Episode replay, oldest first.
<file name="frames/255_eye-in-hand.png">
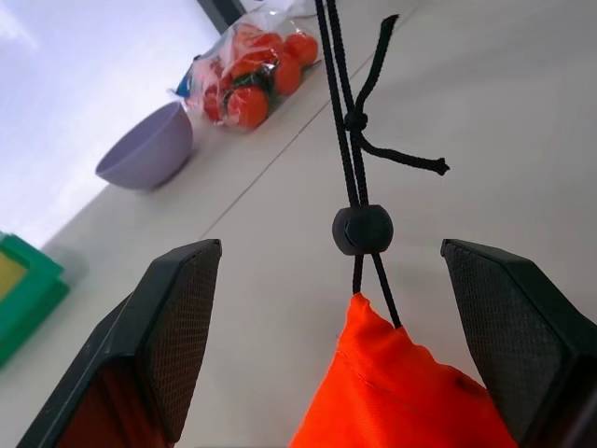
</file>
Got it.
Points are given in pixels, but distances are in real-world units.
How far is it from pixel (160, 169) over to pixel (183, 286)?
40.4 cm
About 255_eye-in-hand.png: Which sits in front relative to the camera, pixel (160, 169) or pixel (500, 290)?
Pixel (500, 290)
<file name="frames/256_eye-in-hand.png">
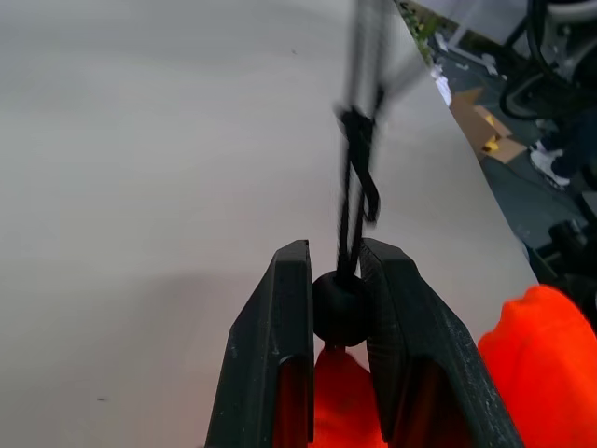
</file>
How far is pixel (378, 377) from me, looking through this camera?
7.5 cm
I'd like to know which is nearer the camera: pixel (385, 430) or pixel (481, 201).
Pixel (385, 430)
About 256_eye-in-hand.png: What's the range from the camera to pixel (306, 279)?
7.6 cm
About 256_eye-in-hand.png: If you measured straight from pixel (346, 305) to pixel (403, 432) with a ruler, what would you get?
2.8 cm
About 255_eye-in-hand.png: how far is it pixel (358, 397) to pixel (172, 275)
6.6 cm
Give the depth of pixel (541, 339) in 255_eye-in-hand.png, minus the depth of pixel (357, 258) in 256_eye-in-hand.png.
-2.9 cm
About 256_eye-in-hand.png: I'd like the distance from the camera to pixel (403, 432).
7.0 cm
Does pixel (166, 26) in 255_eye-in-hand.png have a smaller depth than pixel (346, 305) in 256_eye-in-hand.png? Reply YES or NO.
NO
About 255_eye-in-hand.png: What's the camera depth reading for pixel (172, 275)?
7.2 cm
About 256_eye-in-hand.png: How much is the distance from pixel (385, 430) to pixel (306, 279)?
3.3 cm
